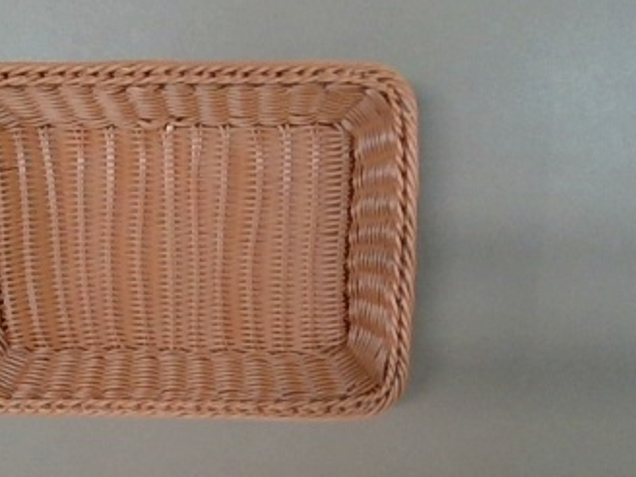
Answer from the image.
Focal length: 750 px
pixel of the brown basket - <167, 74>
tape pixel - no tape in view
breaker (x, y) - breaker not visible
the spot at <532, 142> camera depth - 59.7 cm
